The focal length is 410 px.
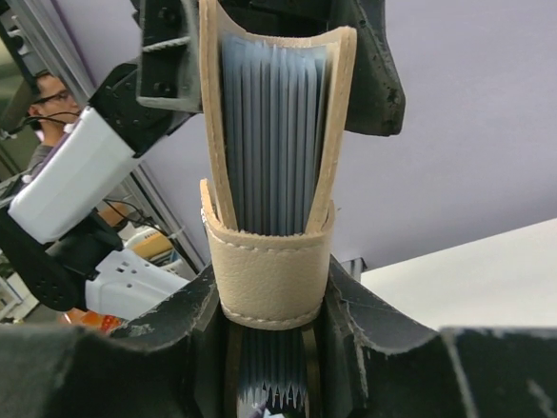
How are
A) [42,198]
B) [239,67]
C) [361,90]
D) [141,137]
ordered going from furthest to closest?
[42,198] → [141,137] → [361,90] → [239,67]

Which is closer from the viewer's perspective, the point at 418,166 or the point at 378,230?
the point at 418,166

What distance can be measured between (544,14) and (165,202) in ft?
2.101

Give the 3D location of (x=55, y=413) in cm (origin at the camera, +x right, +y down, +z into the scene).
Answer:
(-1.7, 1.6, 3.1)

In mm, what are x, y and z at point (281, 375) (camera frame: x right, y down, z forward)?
(1, 42, 104)

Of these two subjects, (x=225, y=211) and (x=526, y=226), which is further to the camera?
(x=526, y=226)

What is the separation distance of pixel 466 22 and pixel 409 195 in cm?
26.2

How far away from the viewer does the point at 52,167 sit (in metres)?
0.360

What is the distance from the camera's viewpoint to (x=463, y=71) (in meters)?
0.560

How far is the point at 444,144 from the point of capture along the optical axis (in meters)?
0.614

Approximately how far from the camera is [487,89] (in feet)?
1.855

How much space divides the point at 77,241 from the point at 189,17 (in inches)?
13.43

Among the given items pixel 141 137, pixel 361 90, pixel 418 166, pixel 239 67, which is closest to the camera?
pixel 239 67

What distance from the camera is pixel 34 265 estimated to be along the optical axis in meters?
0.408

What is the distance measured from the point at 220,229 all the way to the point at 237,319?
22 millimetres

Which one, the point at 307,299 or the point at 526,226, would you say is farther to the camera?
the point at 526,226

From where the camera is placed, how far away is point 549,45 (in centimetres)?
52.5

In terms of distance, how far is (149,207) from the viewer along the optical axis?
746mm

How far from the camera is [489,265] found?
1.881 ft

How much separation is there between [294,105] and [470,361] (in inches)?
2.44

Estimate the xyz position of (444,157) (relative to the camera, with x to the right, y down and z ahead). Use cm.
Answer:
(25.2, -7.8, 62.5)

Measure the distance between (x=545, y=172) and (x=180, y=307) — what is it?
66.7 centimetres

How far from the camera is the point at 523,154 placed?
1.965 ft
